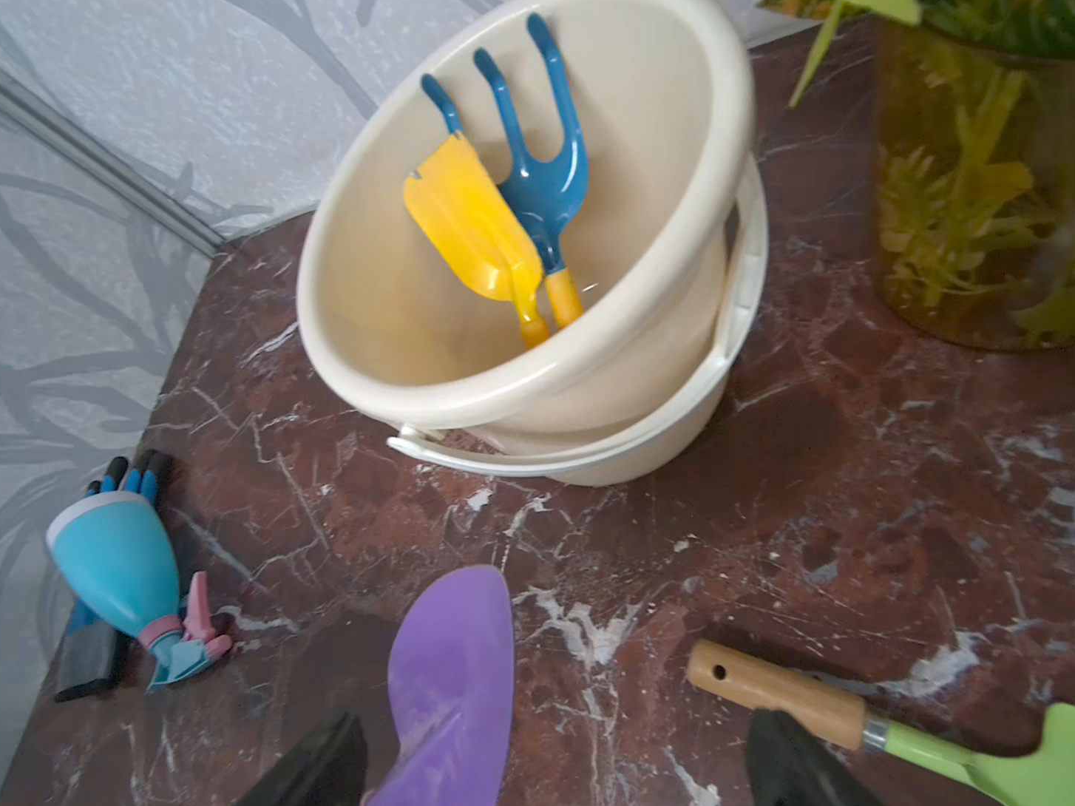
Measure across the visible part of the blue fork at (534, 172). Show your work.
Physical size ≈ 4.7 cm
Edge pixels: (506, 178), (587, 163)
Apparent size = √((587 − 506)² + (178 − 163)²) = 82 px
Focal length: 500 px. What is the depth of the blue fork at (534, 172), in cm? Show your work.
Distance = focal length × physical size ÷ apparent size = 500 × 4.7 ÷ 82 = 28.7 cm
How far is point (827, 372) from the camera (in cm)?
30.6
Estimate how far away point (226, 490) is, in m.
0.53
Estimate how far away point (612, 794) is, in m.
0.28
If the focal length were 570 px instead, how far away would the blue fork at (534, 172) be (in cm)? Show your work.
Distance = focal length × physical size ÷ apparent size = 570 × 4.7 ÷ 82 = 32.7 cm
